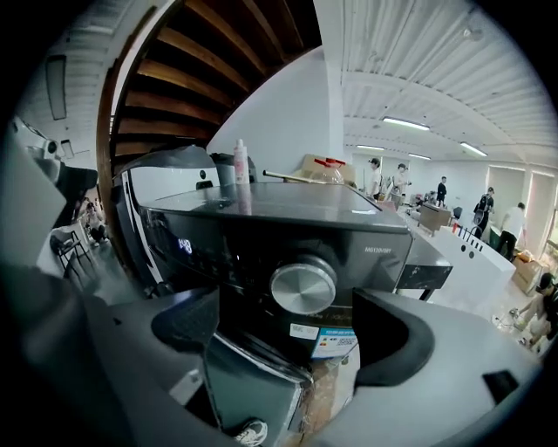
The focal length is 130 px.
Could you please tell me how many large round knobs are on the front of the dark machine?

Just one

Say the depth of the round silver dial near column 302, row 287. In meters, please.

From where the picture was taken, the round silver dial near column 302, row 287 is about 0.111 m away.

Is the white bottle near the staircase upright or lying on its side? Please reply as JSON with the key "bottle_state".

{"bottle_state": "upright"}

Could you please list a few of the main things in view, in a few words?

Dark appliance, bottle, wooden stairs, people, ceiling lights

